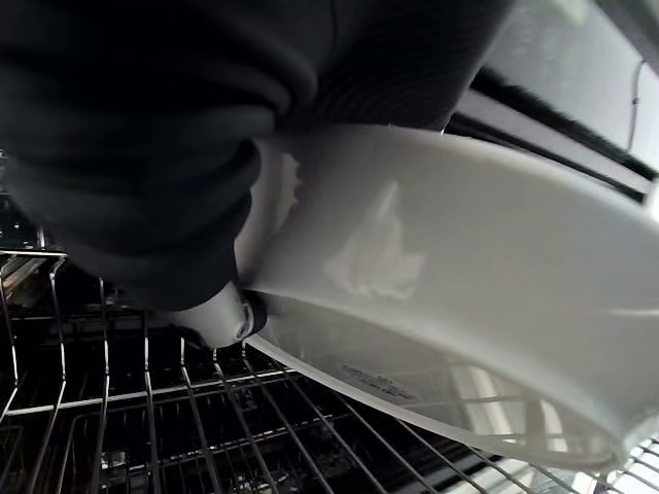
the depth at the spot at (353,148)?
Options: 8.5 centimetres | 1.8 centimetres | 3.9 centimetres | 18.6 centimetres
8.5 centimetres
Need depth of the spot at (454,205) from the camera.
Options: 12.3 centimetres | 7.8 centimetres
7.8 centimetres
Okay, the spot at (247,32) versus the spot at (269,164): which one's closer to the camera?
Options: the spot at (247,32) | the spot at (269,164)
the spot at (247,32)
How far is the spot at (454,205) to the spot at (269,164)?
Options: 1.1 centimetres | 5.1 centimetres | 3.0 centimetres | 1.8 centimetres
5.1 centimetres
